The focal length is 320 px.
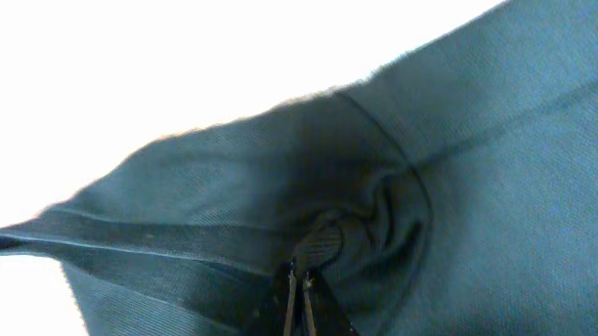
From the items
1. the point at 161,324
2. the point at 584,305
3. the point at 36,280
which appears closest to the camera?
the point at 584,305

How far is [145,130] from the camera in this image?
0.133 meters

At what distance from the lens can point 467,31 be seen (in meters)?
0.092

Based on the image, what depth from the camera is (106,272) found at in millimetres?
129

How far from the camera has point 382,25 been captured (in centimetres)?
10.3

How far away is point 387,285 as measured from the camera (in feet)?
0.333

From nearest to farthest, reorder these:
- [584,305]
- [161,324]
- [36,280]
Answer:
[584,305]
[161,324]
[36,280]

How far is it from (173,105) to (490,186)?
0.385 feet

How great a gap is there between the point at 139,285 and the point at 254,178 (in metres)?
0.065

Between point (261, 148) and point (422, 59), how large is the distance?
0.194 ft

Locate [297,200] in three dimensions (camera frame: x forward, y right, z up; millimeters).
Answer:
(109, -1, -11)

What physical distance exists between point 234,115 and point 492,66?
0.086 metres

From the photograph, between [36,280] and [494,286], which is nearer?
[494,286]

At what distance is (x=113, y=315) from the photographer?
0.127 metres

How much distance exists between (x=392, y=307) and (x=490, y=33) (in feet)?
0.288

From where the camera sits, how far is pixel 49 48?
143 millimetres

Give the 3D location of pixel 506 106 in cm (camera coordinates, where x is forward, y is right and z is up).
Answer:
(9.1, 6.1, 1.8)

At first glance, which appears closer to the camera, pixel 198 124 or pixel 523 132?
pixel 523 132

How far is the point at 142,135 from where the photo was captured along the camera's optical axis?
13.3 cm

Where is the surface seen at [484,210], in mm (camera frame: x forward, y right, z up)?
(95, 56, -13)

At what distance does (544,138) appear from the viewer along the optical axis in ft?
0.295

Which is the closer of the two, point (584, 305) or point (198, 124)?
point (584, 305)
